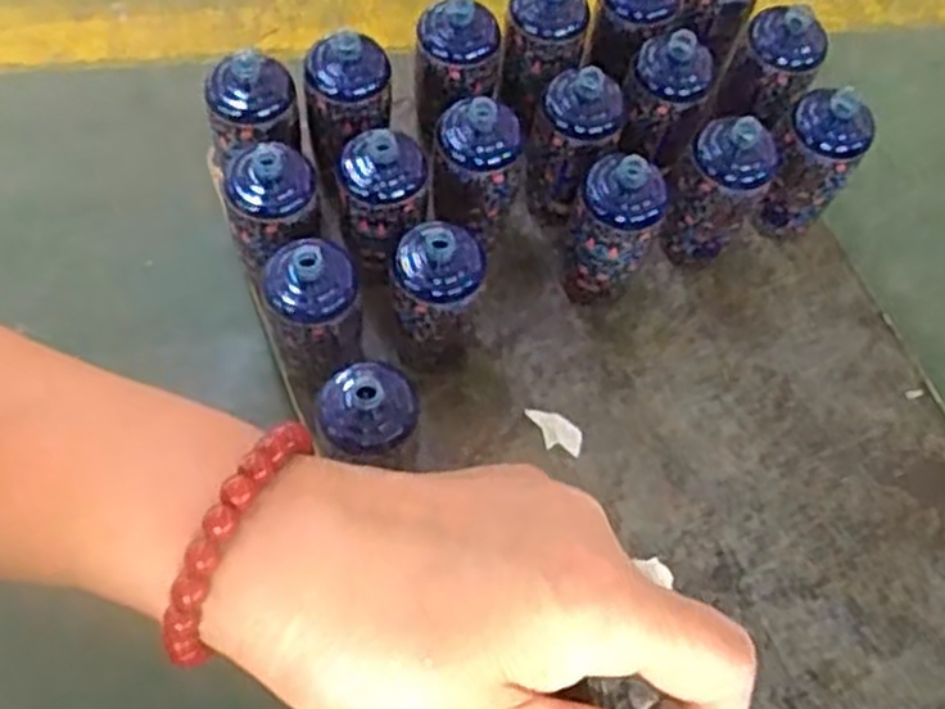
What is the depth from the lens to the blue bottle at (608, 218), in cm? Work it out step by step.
Edges: (638, 154), (588, 303)
Real size across the view ≈ 15.0 cm
Size in the image = sqrt((638 - 588)^2 + (303 - 154)^2) = 157 px
Focal length ≈ 1000 px
Distance = focal length * real size / size in the image = 1000 * 15.0 / 157 = 95.5 cm
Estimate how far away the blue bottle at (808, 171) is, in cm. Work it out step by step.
Edges: (854, 90), (759, 230)
Real size across the view ≈ 17.0 cm
Size in the image = sqrt((854 - 759)^2 + (230 - 90)^2) = 169 px
Distance = focal length * real size / size in the image = 1000 * 17.0 / 169 = 100.6 cm
